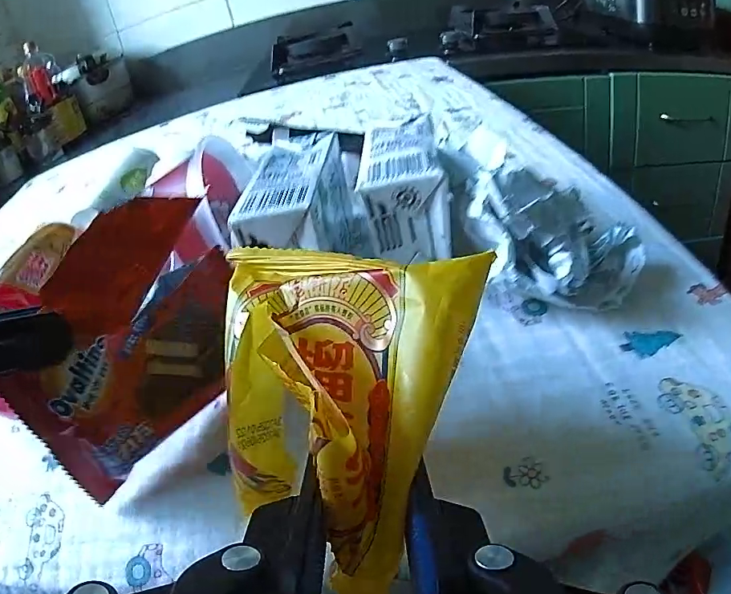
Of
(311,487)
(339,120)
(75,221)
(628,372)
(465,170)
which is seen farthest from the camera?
(339,120)

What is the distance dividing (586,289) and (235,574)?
0.641 ft

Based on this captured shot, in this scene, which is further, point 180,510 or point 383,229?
point 383,229

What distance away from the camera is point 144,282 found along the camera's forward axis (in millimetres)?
173

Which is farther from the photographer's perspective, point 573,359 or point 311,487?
point 573,359

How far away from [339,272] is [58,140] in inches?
43.79

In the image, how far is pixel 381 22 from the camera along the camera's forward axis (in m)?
1.173

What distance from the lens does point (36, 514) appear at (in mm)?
178

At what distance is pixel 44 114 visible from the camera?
2.928 ft

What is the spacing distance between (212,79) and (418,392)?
124.1cm

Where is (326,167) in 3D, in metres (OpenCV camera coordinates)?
(-0.020, -0.067, 0.250)

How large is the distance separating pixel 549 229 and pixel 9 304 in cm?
26.3

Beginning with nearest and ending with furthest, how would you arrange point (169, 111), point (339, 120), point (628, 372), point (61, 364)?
1. point (61, 364)
2. point (628, 372)
3. point (339, 120)
4. point (169, 111)

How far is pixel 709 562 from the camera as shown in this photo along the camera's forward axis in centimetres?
21.3

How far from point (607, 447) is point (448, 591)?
0.119m

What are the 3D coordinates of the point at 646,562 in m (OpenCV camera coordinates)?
(0.119, 0.107, 0.160)

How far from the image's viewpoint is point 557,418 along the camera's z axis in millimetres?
176

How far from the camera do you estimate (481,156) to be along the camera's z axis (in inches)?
9.06

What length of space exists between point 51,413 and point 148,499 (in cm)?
5.6

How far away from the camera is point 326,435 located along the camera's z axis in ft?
0.346

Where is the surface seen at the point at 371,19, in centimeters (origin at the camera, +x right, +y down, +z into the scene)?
(1.7, -73.9, 116.8)

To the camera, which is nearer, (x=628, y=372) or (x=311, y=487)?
(x=311, y=487)

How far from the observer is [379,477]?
106 mm
